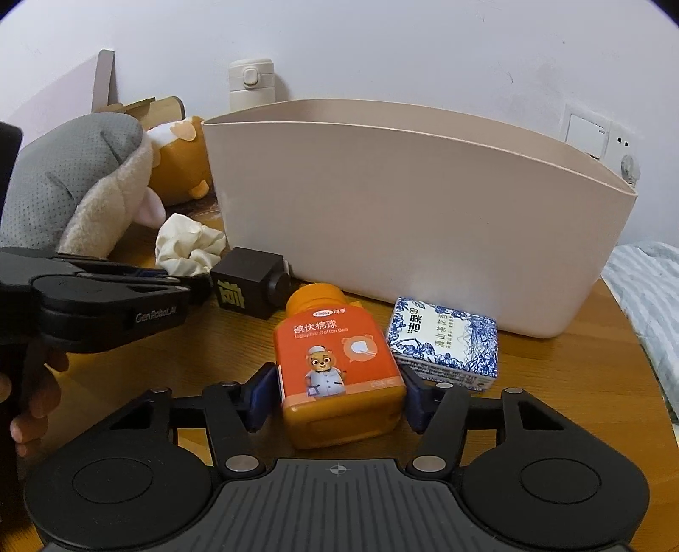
Operator: The orange bottle is the target. Does the blue-and-white tissue pack need to go farther from the camera or closer to it to reach it? Answer with one word.
Robot: closer
Operator: Find the blue-and-white tissue pack in the image. Is the orange bottle to the right or left of it?
Robot: left
Operator: Is the orange bottle narrow enough for the fingers, given they open to 9.8 cm? Reply YES or NO.
Robot: YES
Operator: in the photo, does the beige plastic container seen at [380, 200] have to go down or up to get to the blue-and-white tissue pack?
Robot: down
Operator: in the photo, does the orange bottle have to go down or up to get to the beige plastic container seen at [380, 200]?
Robot: up
Operator: would the orange bottle travel farther from the camera or closer to it on its way to the beige plastic container seen at [380, 200]?
Robot: farther
